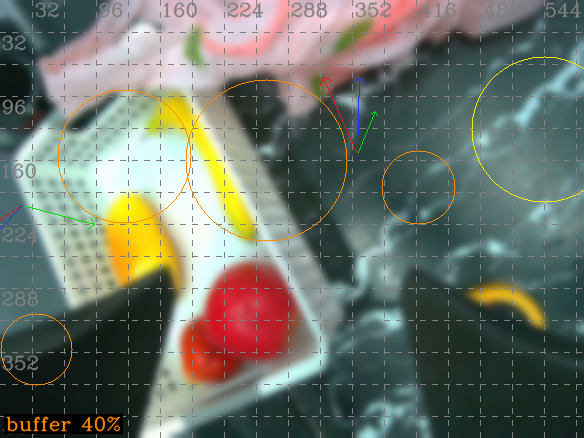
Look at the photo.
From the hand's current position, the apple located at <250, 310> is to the left.
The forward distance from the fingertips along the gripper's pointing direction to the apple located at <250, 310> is 2.3 in.
